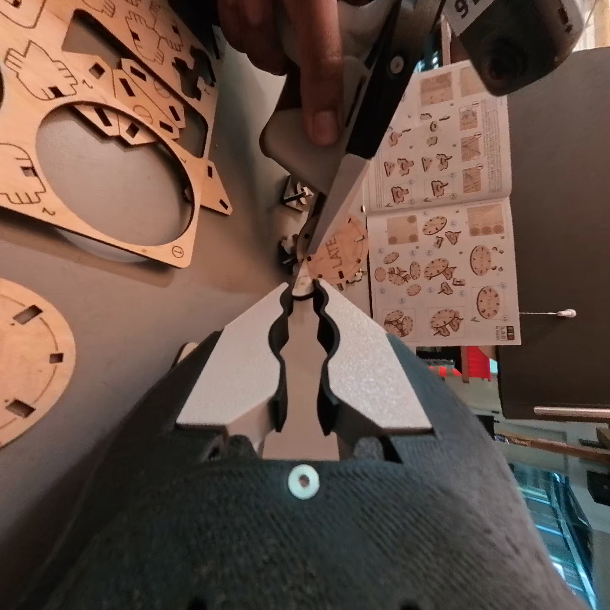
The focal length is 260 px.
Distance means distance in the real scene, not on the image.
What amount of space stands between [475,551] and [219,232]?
0.154 meters

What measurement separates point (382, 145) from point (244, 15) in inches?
10.74

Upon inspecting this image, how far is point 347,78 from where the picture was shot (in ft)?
0.415

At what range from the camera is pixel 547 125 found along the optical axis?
1.078 ft

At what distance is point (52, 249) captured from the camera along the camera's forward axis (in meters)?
0.088

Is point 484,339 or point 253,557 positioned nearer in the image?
point 253,557

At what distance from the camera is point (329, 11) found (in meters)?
0.109

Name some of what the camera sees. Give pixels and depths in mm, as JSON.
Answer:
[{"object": "cut-out wooden sheet", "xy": [109, 109], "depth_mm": 102}, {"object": "open instruction booklet", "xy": [442, 237], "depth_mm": 327}]

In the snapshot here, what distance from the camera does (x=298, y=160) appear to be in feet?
0.465

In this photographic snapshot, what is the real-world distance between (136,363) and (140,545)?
81 mm

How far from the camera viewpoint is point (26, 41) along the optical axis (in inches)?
3.20

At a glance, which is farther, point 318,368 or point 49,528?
point 318,368

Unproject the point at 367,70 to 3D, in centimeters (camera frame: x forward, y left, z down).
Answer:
(12.4, -3.0, -11.4)

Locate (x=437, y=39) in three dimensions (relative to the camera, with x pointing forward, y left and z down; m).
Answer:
(1.742, -0.898, -1.806)

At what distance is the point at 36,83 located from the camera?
82 mm

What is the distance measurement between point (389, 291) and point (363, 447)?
0.307 m

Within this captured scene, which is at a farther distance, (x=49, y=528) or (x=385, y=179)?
(x=385, y=179)

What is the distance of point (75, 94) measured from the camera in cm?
9.1
